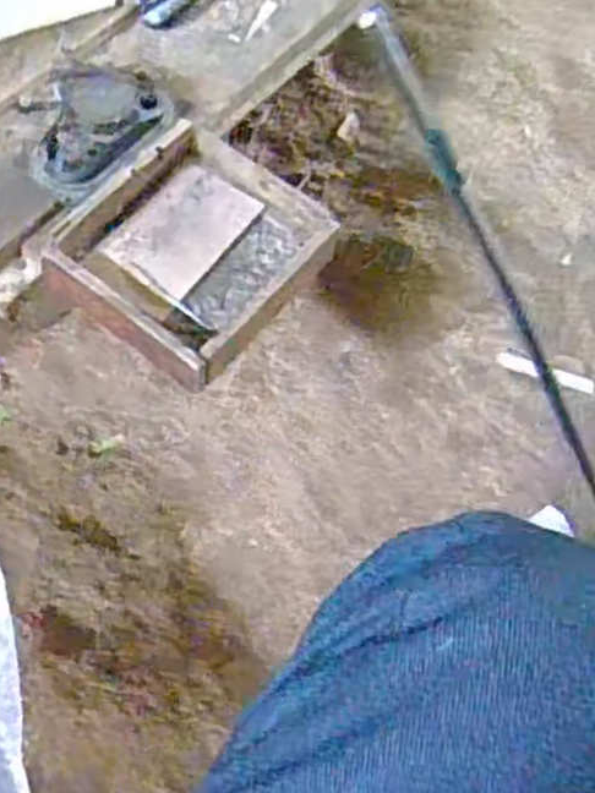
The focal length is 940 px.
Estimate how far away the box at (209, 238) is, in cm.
62.0
